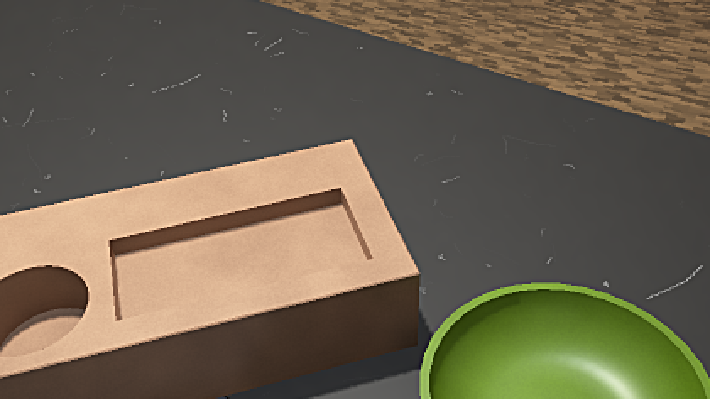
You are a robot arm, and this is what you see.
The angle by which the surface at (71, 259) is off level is 2°.
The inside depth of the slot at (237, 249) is 0.8 cm.
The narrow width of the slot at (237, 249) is 4.0 cm.
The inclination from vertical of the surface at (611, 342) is 42°.
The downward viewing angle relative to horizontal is 41°.
